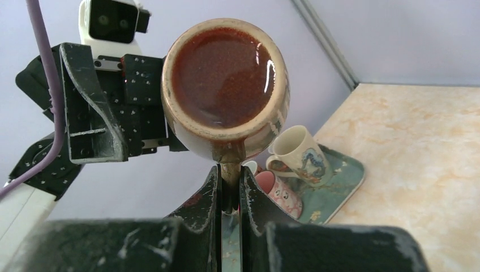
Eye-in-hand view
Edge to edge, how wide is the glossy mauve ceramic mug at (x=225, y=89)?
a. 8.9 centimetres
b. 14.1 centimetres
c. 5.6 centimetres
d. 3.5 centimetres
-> c. 5.6 centimetres
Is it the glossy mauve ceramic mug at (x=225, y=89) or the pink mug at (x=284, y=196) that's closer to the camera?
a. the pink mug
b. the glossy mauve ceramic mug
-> b. the glossy mauve ceramic mug
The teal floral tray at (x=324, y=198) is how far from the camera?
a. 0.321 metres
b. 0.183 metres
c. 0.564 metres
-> c. 0.564 metres
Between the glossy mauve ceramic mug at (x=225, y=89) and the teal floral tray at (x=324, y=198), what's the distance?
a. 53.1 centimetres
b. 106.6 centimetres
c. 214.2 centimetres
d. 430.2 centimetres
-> a. 53.1 centimetres
